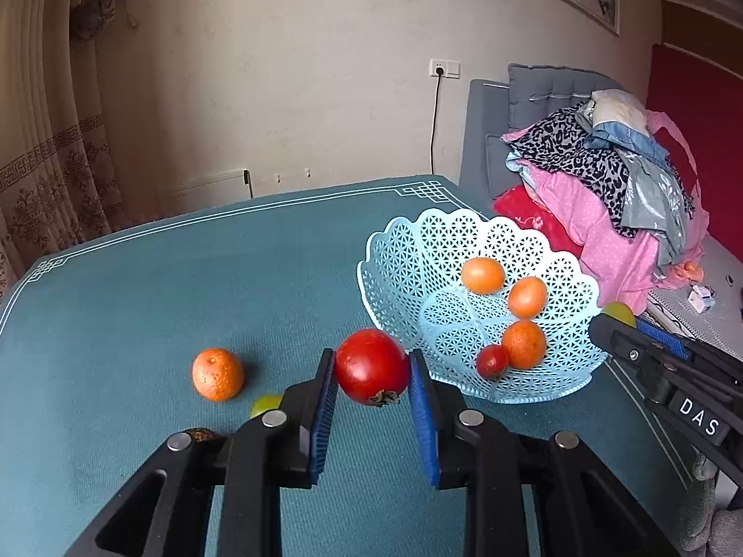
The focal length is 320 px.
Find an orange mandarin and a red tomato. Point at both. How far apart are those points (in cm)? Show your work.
Orange mandarin: at (216, 375), depth ≈ 19.6 cm
Red tomato: at (371, 366), depth ≈ 10.2 cm
Difference across the image ≈ 11.3 cm
Depth difference = 19.6 − 10.2 = 9.4 cm
Total distance = √(difference across the image² + depth difference²) = √(11.3² + 9.4²) = 14.7 cm
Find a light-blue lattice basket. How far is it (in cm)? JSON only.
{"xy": [415, 256], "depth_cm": 30.8}
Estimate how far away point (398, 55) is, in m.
1.176
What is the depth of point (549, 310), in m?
0.271
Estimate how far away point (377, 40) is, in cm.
110.1
